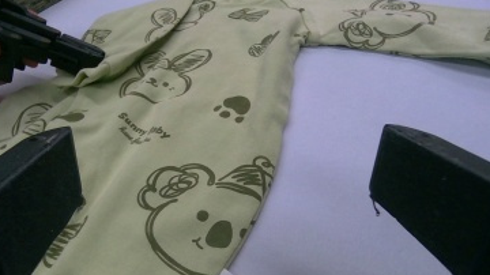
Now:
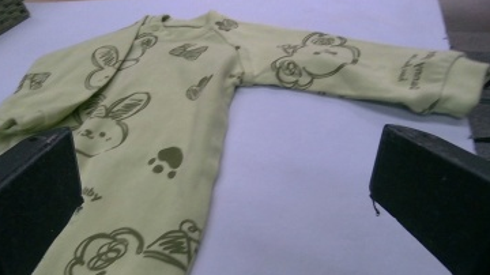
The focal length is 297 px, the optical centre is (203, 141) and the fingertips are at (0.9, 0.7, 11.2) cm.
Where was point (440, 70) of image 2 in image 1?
out of view
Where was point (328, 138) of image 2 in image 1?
[404, 92]
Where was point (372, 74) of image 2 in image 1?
[452, 34]
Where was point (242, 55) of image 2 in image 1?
[307, 17]
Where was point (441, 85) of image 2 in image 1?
out of view
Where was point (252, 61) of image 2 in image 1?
[317, 23]
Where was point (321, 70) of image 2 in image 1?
[395, 29]
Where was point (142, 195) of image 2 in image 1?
[210, 136]
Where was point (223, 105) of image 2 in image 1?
[290, 59]
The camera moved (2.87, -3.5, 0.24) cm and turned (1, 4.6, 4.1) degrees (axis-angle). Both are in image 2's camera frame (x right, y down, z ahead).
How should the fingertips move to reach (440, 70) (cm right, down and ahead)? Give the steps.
Same point in image 1: out of view, so can't triangulate
Depth ≈ 21.0 cm
Right of the camera ≈ 16.9 cm
Down from the camera ≈ -5.1 cm
From the fingertips = (right, down, depth) − fingertips = (16.9, -5.1, 21.0) − (0.9, 0.7, 11.2) = (16.0, -5.8, 9.8) cm
Between the fingers? no
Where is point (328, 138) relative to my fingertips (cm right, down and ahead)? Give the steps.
Same point in image 1: (404, 92)
Lens distortion: small
Corrected for the turn = (404, 92) rotated by (-1, -4.6, -4.1) degrees = (367, 87)
Disparity in y = 87 − 138 = -51 px
Pixels from centre = 87 − 141 = -54 px
Depth = (focal length × move down − pixels from centre × move ahead) ÷ disparity = (297 × (-3.5) − (-54) × 0.24) ÷ (-51) = (-1039.5 − (-12.96)) ÷ (-51) = -1026.54 ÷ (-51) = 20.1 cm
Right of the camera = (x − centre x) × depth ÷ focal length = (328 − 203) × 20.1 ÷ 297 = 8.5 cm
Down from the camera = (y − centre y) × depth ÷ focal length = (138 − 141) × 20.1 ÷ 297 = -0.2 cm
From the fingertips = (right, down, depth) − fingertips = (8.5, -0.2, 20.1) − (0.9, 0.7, 11.2) = (7.6, -0.9, 8.9) cm
Between the fingers? no
